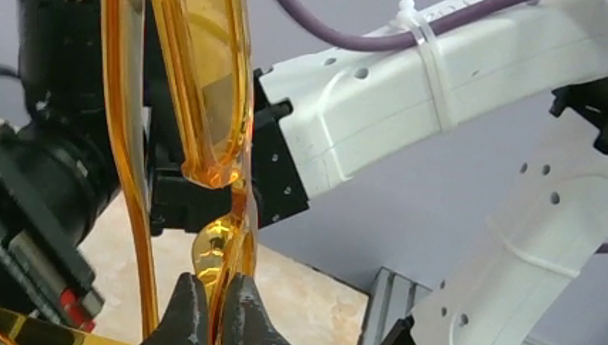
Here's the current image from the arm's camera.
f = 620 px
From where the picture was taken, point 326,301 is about 28.4 in away.
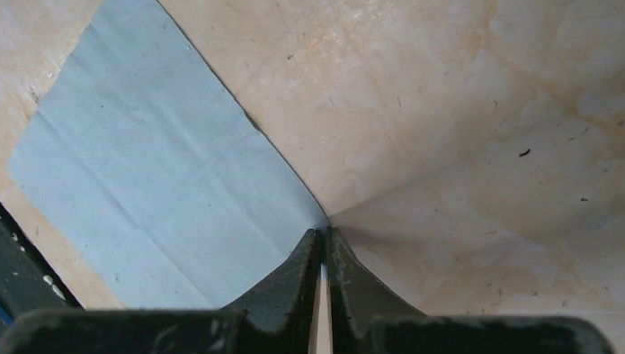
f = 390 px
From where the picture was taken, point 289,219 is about 6.2 in away.
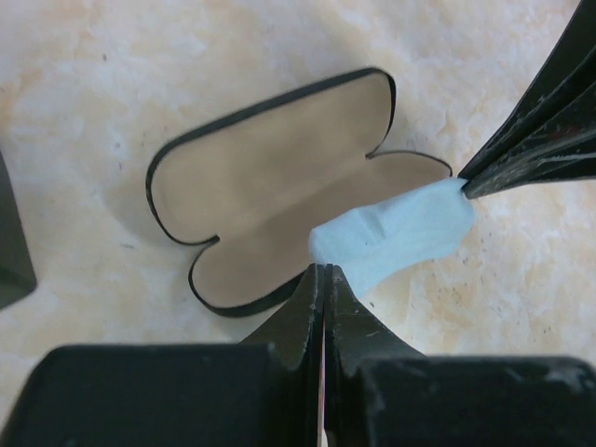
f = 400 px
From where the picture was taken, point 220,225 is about 8.7 in away.
